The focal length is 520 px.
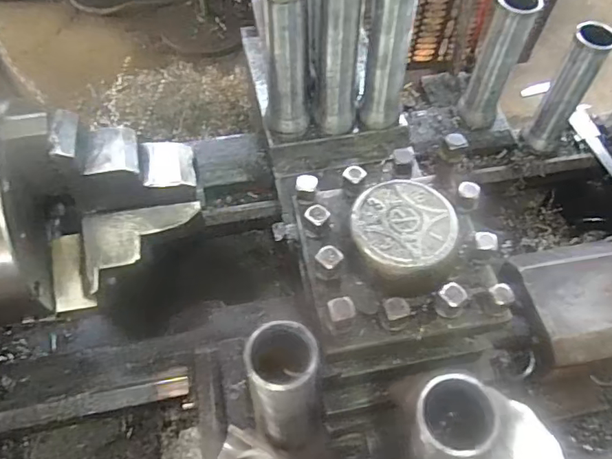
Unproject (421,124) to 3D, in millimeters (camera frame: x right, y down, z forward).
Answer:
(170, -153, 745)

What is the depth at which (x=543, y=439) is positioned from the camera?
357mm

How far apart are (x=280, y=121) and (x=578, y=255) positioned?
0.370m

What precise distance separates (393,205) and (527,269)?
0.187m

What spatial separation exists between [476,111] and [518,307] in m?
0.331

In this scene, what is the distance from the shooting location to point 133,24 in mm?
2208

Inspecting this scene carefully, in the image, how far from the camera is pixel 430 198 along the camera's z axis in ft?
1.334

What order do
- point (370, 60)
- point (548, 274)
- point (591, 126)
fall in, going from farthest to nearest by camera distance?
point (591, 126), point (370, 60), point (548, 274)

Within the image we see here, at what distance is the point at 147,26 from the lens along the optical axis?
2205 millimetres

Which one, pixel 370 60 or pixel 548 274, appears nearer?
pixel 548 274

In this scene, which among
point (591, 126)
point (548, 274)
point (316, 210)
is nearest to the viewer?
point (316, 210)

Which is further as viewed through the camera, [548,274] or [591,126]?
[591,126]

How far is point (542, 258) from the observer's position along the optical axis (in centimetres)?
52.3

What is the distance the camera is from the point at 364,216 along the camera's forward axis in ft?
1.303

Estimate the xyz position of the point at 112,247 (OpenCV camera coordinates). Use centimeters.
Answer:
(-17.4, 1.6, 47.9)

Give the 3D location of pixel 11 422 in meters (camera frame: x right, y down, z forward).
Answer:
(-0.303, 0.200, 0.549)

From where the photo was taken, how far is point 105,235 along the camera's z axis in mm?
481

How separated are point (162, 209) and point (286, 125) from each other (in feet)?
0.723

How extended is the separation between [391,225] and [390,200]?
0.077ft

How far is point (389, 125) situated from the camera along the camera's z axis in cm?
66.0

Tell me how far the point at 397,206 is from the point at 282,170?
10.81 inches

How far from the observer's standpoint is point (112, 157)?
1.534ft
